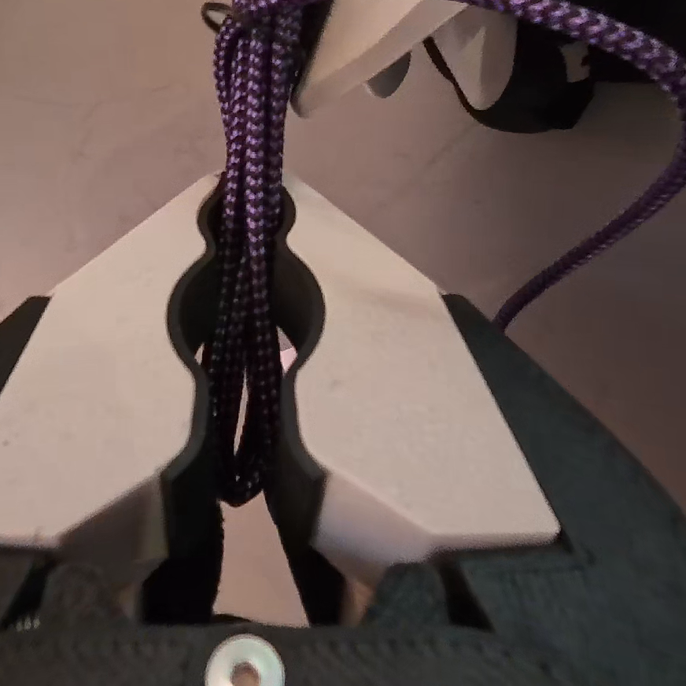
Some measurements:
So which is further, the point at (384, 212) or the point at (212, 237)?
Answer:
the point at (384, 212)
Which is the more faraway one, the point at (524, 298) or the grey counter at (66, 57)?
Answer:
the grey counter at (66, 57)
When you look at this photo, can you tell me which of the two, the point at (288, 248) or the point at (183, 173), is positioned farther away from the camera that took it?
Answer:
the point at (183, 173)
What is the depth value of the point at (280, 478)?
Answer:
80 mm
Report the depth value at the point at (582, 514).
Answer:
74 mm
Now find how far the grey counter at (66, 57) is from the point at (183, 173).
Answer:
93 mm
